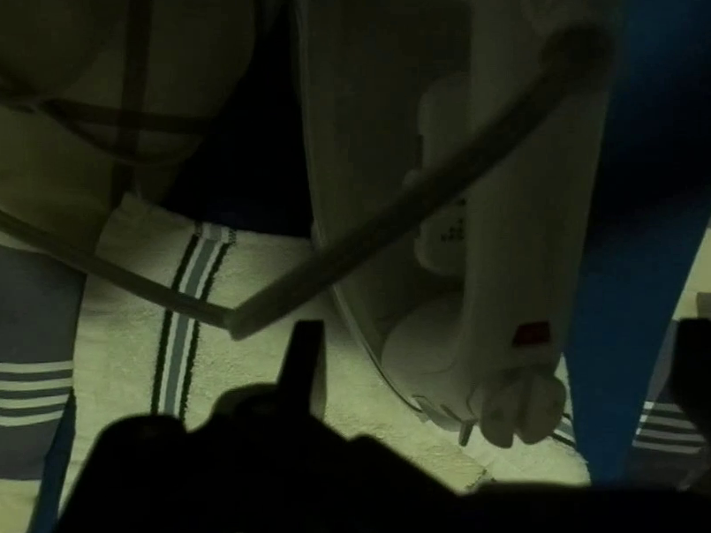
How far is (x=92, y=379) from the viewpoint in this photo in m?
0.31

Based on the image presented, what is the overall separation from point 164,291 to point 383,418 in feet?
0.47

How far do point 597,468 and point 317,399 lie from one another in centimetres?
35.7

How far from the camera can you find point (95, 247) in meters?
0.31

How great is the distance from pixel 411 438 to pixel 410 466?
29.6 centimetres

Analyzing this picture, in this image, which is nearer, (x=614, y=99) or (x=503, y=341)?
(x=503, y=341)

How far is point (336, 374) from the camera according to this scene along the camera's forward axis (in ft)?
1.12

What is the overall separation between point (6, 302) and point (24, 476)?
11.3cm

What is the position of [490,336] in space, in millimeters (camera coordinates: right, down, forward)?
(38, 20, 181)

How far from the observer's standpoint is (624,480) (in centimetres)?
46.0

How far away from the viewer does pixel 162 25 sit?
0.26 metres

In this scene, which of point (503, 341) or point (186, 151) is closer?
point (503, 341)

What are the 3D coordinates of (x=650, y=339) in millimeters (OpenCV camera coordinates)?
(171, 42, 371)

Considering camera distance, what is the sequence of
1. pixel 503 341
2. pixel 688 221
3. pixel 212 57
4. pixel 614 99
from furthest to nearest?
1. pixel 688 221
2. pixel 614 99
3. pixel 212 57
4. pixel 503 341

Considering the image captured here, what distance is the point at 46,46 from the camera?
25.8cm

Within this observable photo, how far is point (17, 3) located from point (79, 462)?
222 millimetres

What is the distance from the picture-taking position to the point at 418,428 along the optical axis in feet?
1.23

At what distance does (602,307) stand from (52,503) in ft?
1.06

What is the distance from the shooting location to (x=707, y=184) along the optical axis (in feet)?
1.06

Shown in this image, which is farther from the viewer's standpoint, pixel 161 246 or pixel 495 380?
pixel 161 246

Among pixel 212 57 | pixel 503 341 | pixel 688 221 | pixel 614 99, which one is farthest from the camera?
pixel 688 221

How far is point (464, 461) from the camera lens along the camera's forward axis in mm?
398

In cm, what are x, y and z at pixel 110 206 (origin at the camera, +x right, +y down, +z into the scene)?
(-11.1, -2.7, 29.9)
